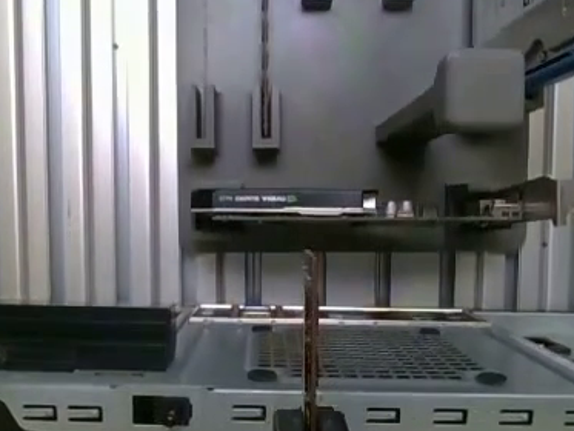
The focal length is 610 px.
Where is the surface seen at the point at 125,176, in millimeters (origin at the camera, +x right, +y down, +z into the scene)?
(-96, -23, 361)

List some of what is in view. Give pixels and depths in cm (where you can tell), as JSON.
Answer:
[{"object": "expansion card", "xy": [280, 200], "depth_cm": 28.6}, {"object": "grey parts holder", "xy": [419, 42], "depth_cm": 36.1}, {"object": "ram", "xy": [310, 327]}, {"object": "computer case", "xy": [82, 380], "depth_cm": 19.7}]

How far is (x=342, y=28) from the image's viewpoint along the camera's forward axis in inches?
14.14

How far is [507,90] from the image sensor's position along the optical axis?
225 millimetres

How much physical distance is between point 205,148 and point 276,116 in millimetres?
43

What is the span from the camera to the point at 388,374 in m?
0.22

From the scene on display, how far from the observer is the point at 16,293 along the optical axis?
0.36m

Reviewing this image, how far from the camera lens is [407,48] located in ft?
1.18

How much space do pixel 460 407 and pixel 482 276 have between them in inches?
7.31

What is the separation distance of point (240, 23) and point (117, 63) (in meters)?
0.08

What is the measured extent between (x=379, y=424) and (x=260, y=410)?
0.04 meters

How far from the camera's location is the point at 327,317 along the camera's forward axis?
33.1 cm

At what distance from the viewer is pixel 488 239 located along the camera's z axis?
1.211 feet

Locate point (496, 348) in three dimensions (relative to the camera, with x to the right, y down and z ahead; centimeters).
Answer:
(9.2, 5.9, 26.8)

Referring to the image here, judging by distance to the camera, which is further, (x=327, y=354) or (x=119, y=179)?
(x=119, y=179)

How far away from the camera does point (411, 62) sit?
361mm

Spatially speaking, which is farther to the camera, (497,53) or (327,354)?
(327,354)

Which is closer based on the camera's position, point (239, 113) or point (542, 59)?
point (542, 59)
